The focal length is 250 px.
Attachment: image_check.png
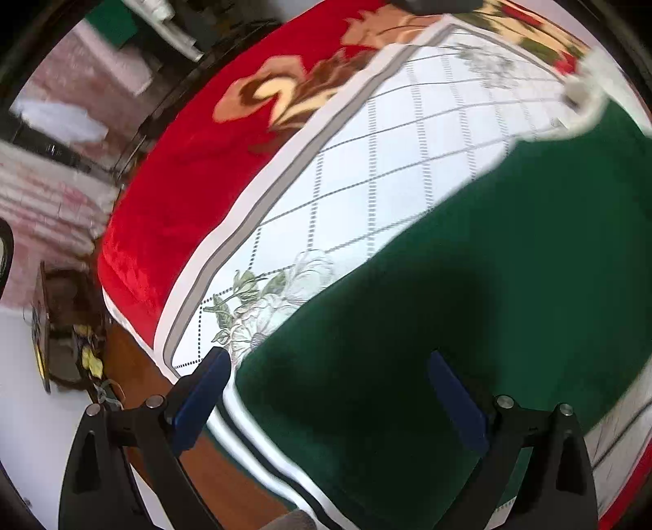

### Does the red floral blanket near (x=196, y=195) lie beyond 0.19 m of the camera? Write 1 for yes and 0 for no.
1

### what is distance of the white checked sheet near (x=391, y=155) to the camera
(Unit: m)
Somewhere near 0.229 m.

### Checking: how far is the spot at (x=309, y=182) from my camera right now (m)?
0.241 m or so.

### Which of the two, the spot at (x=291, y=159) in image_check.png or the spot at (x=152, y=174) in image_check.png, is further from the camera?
The spot at (x=152, y=174) in image_check.png is further away.

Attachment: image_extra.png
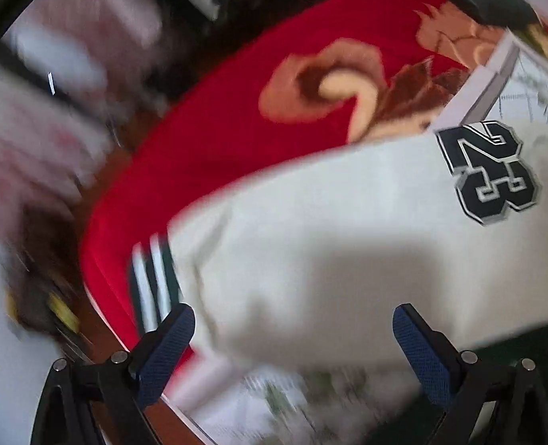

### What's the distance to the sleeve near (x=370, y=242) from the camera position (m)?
About 0.171 m.

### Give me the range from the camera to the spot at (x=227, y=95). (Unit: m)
Roughly 0.253 m.

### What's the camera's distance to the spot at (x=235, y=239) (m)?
Roughly 0.188 m from the viewpoint.

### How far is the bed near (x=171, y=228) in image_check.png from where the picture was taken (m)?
It's about 0.266 m away.

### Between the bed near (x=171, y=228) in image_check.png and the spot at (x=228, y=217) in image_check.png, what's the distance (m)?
~0.093 m

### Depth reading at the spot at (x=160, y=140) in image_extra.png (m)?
About 0.269 m from the camera.

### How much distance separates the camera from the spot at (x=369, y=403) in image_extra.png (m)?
Roughly 0.135 m.

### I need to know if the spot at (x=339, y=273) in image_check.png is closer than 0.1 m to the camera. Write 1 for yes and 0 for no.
0

